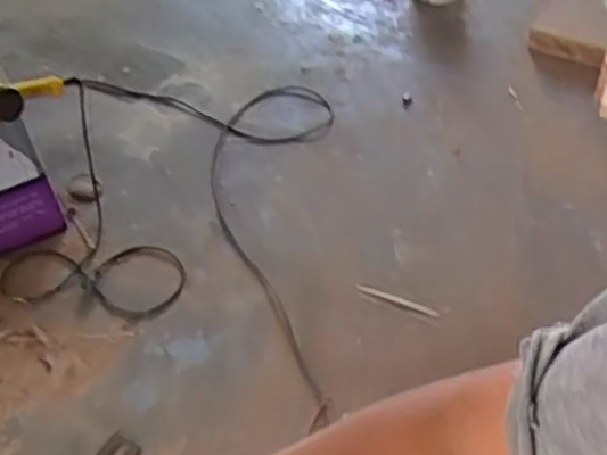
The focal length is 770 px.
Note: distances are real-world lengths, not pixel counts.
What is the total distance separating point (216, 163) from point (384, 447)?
1.74 m

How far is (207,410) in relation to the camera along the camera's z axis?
156.5 cm

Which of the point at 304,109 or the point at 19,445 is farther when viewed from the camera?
the point at 304,109

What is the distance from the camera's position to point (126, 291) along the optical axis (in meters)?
1.75

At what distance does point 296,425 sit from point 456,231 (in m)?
0.70

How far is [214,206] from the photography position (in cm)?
200.2

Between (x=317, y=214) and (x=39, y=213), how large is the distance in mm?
640

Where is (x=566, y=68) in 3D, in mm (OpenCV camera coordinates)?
(814, -492, 2334)

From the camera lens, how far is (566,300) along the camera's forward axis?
172.3 cm

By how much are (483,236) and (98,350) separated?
38.04 inches

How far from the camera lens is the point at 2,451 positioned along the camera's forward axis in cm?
142.1

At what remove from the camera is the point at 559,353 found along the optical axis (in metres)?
0.31

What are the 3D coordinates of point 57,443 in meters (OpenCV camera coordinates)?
(-0.445, 0.392, 1.439)

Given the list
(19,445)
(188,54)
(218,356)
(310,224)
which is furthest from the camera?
(188,54)

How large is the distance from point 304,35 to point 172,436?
4.811 feet

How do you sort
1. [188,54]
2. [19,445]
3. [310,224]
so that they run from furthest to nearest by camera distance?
[188,54] > [310,224] > [19,445]

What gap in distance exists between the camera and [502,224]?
196.9cm

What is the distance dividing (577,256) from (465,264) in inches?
11.65

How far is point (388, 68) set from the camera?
230.0 centimetres

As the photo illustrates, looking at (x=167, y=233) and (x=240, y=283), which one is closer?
(x=240, y=283)

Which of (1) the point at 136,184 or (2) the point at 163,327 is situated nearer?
(2) the point at 163,327

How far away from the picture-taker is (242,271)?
1734 mm

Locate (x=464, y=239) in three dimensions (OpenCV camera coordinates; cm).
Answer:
(40.8, 3.0, 193.4)
